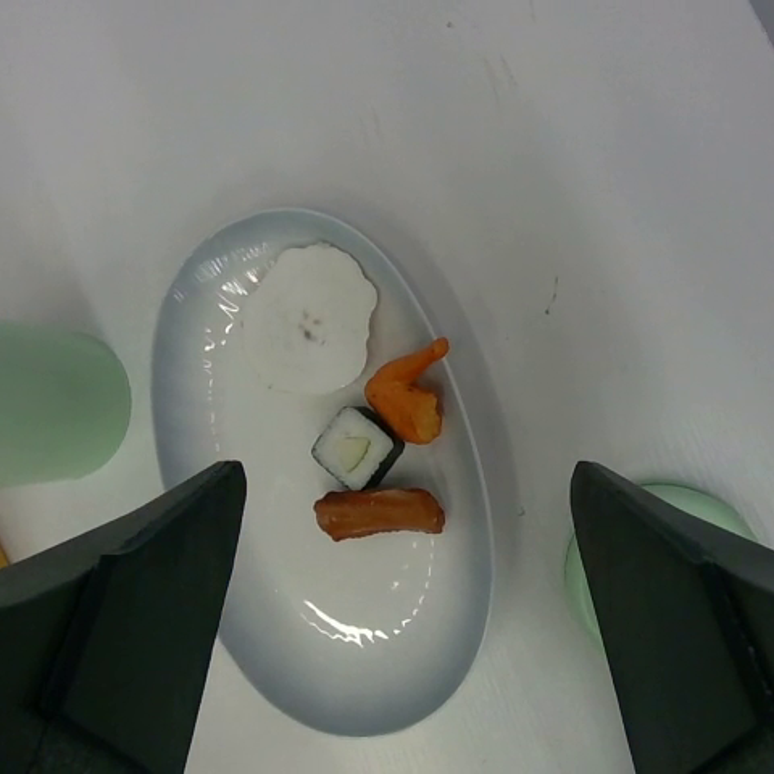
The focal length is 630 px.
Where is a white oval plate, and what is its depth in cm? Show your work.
Pixel: (353, 632)
Edge pixels: (257, 214), (386, 732)
Size in pixels = √((386 - 257)² + (732 - 214)²) = 534 px
Actual size ≈ 31.6 cm
Depth = focal length × actual size / size in pixels = 630 × 31.6 / 534 = 37.3 cm
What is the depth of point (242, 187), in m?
0.428
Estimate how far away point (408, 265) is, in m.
0.400
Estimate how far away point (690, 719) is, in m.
0.087
